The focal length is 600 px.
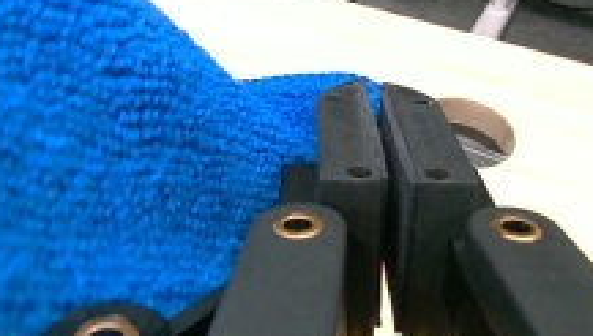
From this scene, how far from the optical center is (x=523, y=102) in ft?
0.968

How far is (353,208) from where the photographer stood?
81mm

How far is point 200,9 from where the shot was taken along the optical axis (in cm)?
35.3

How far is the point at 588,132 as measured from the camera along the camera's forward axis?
0.921ft

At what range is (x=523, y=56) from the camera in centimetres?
32.4

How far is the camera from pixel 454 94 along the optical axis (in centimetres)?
29.9

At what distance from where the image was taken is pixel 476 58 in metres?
0.321

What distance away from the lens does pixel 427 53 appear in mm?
324
